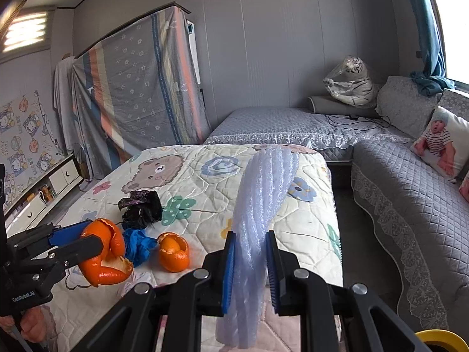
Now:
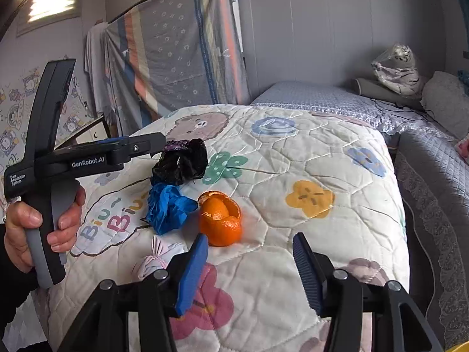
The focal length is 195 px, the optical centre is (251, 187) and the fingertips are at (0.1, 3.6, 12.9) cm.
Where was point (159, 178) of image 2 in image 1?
[128, 225]
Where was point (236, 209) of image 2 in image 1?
[185, 244]
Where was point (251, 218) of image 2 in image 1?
[196, 250]
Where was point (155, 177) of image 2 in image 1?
[124, 223]
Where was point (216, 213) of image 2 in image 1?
[169, 249]
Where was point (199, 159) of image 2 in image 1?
[156, 208]
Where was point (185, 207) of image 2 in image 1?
[149, 245]
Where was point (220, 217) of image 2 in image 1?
[172, 251]
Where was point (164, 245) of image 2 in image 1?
[136, 274]
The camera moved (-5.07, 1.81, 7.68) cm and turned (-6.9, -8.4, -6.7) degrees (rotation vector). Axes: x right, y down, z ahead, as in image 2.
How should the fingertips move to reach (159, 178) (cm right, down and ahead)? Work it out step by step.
Same point in image 1: (128, 225)
Lens distortion: too large to triangulate
Depth by eye ≈ 24.0 cm
Right of the camera ≈ -12.3 cm
Down from the camera ≈ -1.1 cm
Offset = (right, down, depth) - fingertips = (-12.3, -1.1, 24.0) - (0.1, 3.6, 12.9) = (-12.4, -4.7, 11.1) cm
Between the fingers? no
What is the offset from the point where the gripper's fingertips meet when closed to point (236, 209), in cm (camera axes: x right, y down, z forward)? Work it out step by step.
Same point in image 1: (185, 244)
Lens distortion: too large to triangulate
Depth by eye ≈ 22.1 cm
Right of the camera = (x - centre x) * depth / focal length = (236 - 251) * 22.1 / 195 = -1.7 cm
Down from the camera = (y - centre y) * depth / focal length = (209 - 187) * 22.1 / 195 = 2.5 cm
Offset = (right, down, depth) - fingertips = (-1.7, 2.5, 22.1) - (0.1, 3.6, 12.9) = (-1.8, -1.1, 9.2) cm
Between the fingers? no
